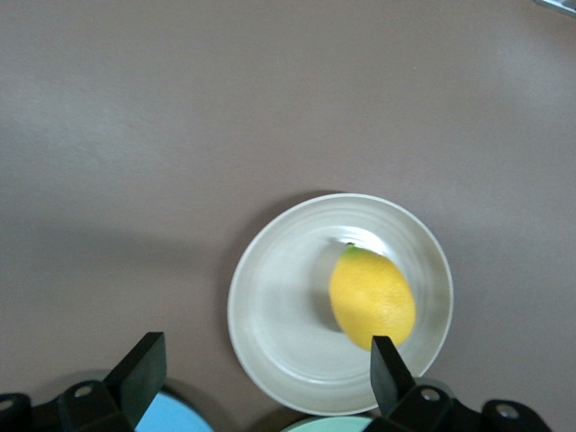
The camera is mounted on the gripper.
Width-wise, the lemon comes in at 7 cm.
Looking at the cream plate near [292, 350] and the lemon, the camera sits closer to the lemon.
